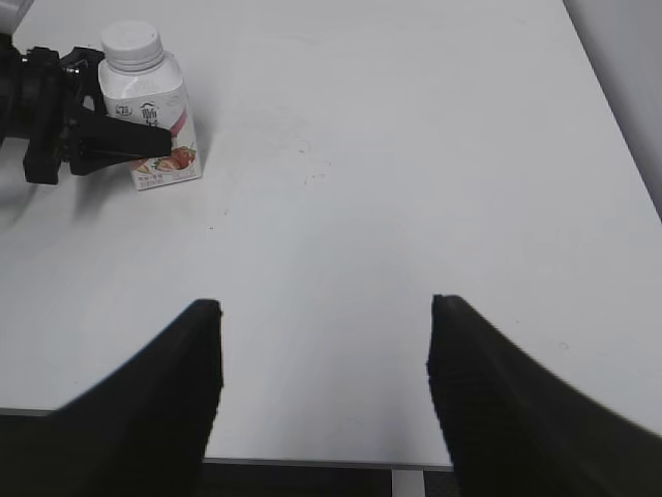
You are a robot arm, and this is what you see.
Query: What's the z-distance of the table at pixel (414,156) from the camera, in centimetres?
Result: Roughly 47.6 centimetres.
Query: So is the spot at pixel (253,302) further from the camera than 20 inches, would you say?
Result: no
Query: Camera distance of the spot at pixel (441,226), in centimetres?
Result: It's roughly 43.0 centimetres from the lens.
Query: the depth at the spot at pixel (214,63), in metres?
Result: 0.535 metres from the camera.
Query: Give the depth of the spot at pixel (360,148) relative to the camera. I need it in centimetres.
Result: About 47.7 centimetres.
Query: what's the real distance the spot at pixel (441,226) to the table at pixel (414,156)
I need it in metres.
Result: ~0.082 metres
